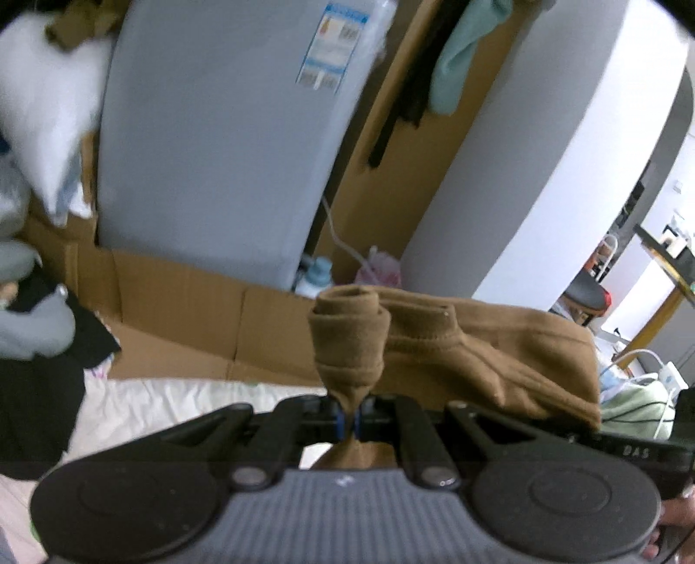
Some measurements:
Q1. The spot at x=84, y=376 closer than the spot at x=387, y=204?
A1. Yep.

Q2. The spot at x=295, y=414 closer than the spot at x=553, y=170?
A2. Yep.

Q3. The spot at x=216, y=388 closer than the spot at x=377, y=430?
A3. Nope.

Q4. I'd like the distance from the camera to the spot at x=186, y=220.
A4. 504 mm.

